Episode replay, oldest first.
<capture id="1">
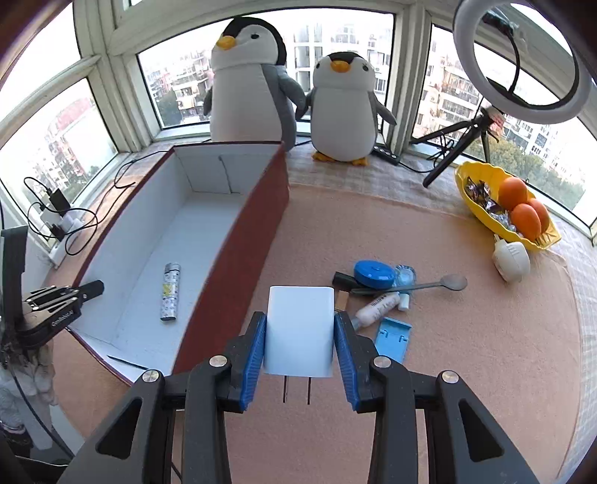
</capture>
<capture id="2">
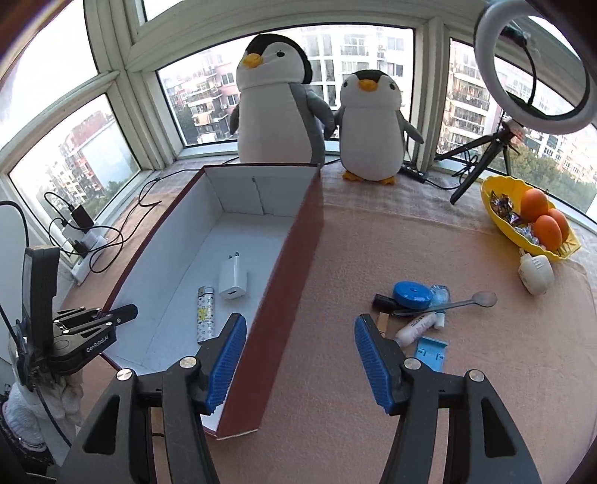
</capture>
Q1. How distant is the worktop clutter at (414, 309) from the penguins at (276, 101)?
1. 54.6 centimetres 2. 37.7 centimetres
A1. 2. 37.7 centimetres

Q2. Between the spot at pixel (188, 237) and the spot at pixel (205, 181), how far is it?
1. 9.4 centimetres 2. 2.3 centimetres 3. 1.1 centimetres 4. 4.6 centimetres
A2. 1. 9.4 centimetres

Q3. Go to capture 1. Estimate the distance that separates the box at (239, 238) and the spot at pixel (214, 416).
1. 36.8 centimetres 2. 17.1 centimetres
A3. 2. 17.1 centimetres

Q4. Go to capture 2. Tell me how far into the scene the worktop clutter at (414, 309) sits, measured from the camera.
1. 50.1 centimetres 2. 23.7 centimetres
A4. 2. 23.7 centimetres

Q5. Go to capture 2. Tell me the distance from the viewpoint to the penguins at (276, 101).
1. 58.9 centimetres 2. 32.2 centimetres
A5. 2. 32.2 centimetres

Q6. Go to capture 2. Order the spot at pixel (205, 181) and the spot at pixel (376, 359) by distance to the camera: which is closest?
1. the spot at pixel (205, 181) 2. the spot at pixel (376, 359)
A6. 2. the spot at pixel (376, 359)

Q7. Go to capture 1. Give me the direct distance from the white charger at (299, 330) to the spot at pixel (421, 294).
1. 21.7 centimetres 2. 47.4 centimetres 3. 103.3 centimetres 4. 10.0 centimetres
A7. 1. 21.7 centimetres

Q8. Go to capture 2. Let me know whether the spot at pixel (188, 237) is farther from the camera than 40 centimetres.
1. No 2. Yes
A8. 1. No

